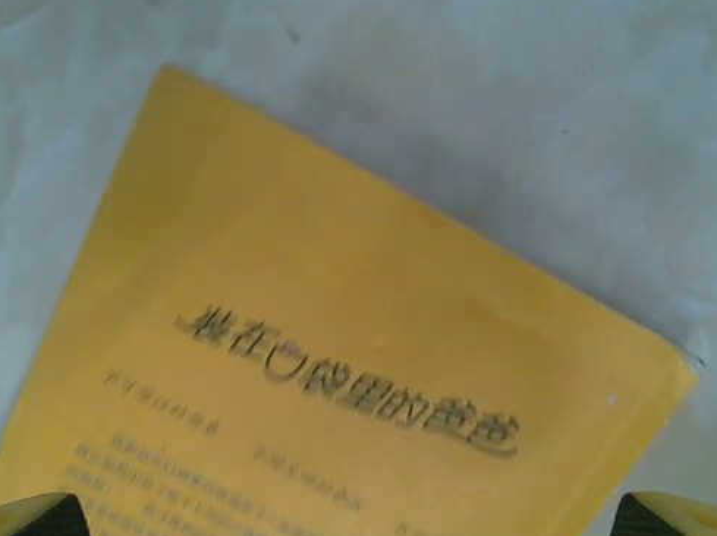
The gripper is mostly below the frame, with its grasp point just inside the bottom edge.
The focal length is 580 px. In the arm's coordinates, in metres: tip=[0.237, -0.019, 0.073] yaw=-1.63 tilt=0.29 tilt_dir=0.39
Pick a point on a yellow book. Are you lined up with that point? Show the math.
Yellow book: at (320, 314)
Where the gripper would land: (375, 411)
Error right in the picture ≈ -0.012 m
Error up in the picture ≈ 0.024 m
Picture right, in the arm's axes = (cos(yaw), sin(yaw)) = (cos(-1.63), sin(-1.63)) = (-0.059, -0.998)
Picture up, in the arm's axes = (-sin(yaw), cos(yaw)) = (0.998, -0.059)
Move = error right × picture right + error up × picture up = -0.012 × (-0.059, -0.998) + 0.024 × (0.998, -0.059) = (0.025, 0.011) m
Goal = tip + move = (0.237, -0.019) + (0.025, 0.011) = (0.262, -0.008) m
Distance to move = √(0.025² + 0.011²) = 0.027 m
Lined up (within 0.02 m)? 0.027 ≥ 0.02, so no
